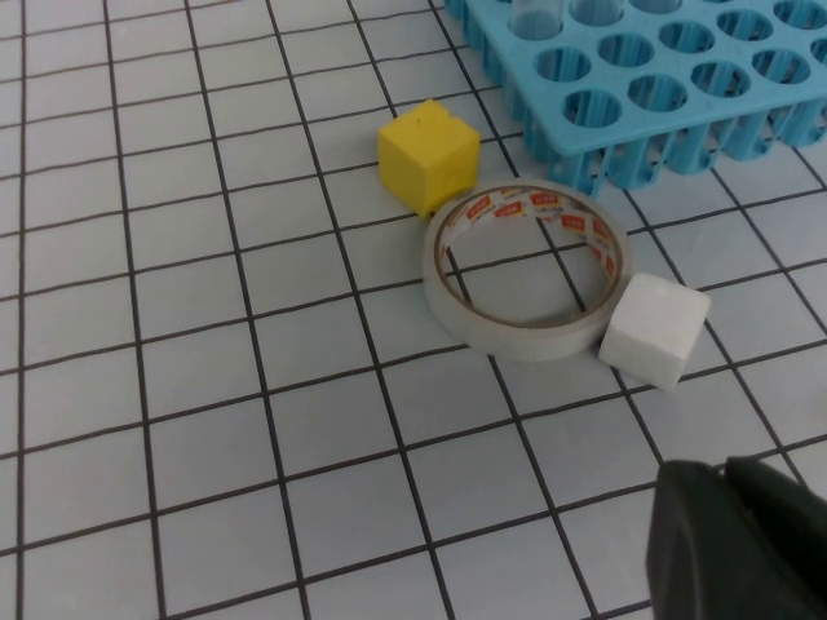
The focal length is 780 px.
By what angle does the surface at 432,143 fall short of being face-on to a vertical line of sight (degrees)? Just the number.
1
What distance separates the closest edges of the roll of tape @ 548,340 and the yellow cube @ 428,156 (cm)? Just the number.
0.9
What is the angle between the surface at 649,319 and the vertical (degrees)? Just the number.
86
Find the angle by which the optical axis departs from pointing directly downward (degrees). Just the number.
38
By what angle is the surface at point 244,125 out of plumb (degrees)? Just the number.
90
